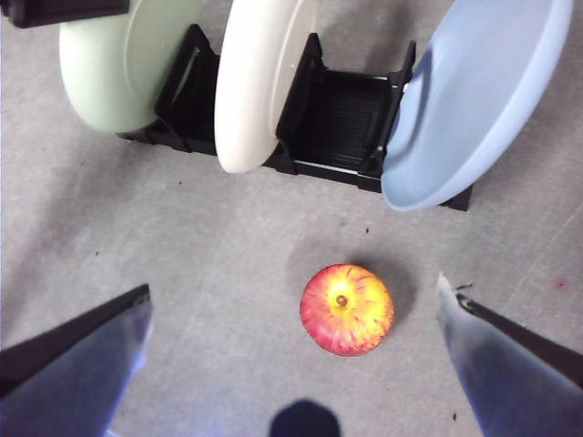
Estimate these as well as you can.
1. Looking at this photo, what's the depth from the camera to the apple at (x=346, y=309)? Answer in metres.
Along the camera's viewing axis, the apple at (x=346, y=309) is 0.308 m out.
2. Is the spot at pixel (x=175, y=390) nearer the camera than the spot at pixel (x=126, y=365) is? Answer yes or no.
yes
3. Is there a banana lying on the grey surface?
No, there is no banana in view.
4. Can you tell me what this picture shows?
A red and yellow apple sits on a grey surface between two gripper fingers, with green, white and blue dishes standing in a black rack behind it.
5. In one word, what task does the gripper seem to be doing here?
Grasping
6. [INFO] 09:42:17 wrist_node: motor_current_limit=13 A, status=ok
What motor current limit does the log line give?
The motor current limit is 13 A.
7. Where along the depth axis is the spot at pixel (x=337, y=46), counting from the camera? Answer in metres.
The spot at pixel (x=337, y=46) lies at roughly 0.459 m from the camera.
